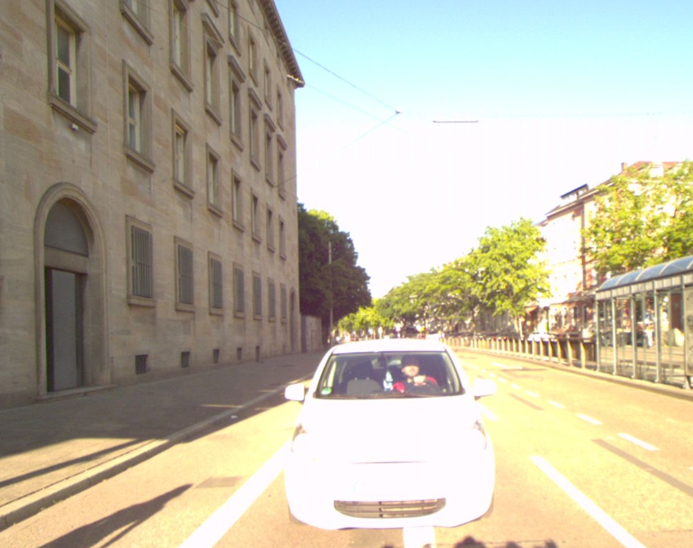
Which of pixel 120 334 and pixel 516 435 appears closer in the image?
pixel 516 435

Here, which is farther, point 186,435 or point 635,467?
point 186,435

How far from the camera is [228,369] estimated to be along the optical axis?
79.1 ft

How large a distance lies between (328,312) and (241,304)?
1271 inches

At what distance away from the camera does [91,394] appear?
13.7m

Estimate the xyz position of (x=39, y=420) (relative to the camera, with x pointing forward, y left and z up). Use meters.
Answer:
(10.67, 5.49, -2.69)

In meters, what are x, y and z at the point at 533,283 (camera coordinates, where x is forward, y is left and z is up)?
(62.36, -21.17, -1.08)

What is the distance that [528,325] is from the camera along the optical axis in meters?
73.7

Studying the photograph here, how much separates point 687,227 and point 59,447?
4645 cm

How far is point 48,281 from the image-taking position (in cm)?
1324

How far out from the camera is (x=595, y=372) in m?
17.7

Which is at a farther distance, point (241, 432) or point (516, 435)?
point (241, 432)

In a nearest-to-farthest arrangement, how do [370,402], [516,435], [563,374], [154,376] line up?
[370,402]
[516,435]
[154,376]
[563,374]

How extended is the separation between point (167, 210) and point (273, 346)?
602 inches

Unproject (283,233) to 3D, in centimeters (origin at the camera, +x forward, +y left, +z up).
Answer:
(3800, 384, 245)

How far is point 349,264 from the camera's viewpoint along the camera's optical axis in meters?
62.2

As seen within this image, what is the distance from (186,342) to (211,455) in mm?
12510

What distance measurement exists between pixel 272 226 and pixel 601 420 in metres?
27.2

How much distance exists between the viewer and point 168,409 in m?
12.4

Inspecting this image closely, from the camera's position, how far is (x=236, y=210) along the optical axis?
2798cm

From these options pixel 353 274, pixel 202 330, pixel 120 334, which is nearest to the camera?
pixel 120 334

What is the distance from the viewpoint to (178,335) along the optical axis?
769 inches

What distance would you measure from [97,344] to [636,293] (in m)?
13.6
